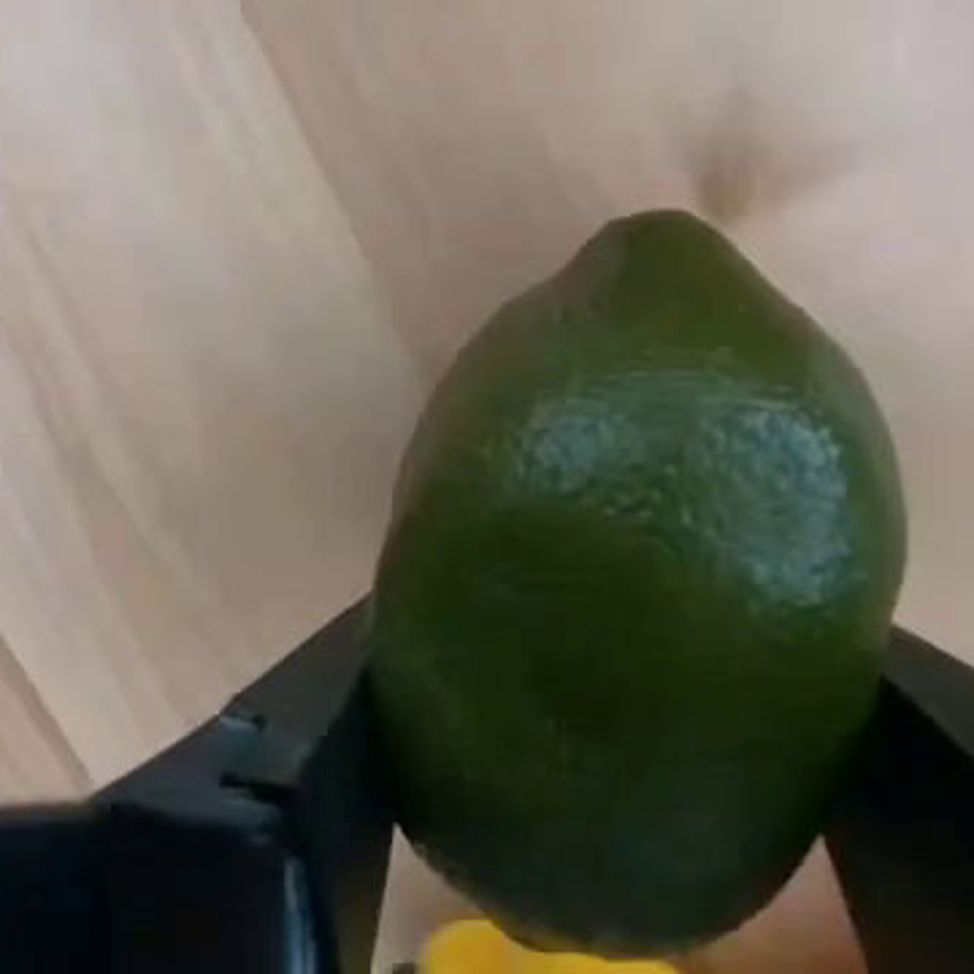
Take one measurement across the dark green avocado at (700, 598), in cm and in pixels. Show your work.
True span ~ 4.5 cm
Edge pixels: (392, 528), (885, 641)
Span in the image = sqrt((885 - 392)**2 + (641 - 528)**2) = 506 px
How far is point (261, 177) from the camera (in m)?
0.130
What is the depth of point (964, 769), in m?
0.068
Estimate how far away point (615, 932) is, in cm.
8.0
